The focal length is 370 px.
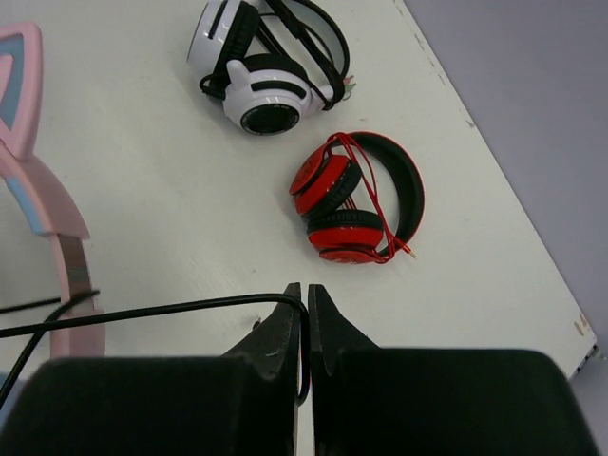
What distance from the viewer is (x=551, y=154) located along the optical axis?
524mm

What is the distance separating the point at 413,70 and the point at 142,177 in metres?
0.413

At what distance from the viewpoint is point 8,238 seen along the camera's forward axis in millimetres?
354

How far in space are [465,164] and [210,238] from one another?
40.0cm

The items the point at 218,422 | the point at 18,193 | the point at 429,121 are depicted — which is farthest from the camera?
the point at 429,121

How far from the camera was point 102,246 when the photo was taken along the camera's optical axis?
38.3cm

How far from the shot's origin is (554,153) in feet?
1.706

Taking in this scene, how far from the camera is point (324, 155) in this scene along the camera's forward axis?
1.387 feet

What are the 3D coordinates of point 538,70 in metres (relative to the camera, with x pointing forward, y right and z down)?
(0.477, 0.297, -0.207)

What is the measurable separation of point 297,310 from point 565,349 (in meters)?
0.682

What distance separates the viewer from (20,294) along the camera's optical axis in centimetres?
35.3

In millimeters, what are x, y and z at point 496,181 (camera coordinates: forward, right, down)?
(594, 300, -78)

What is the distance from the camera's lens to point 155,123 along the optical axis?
0.415m

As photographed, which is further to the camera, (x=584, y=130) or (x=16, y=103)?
(x=584, y=130)

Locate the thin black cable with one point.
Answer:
(142, 312)

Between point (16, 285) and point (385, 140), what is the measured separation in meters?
0.431

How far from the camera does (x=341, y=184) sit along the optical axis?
39.3 cm

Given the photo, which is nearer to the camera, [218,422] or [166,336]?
[218,422]
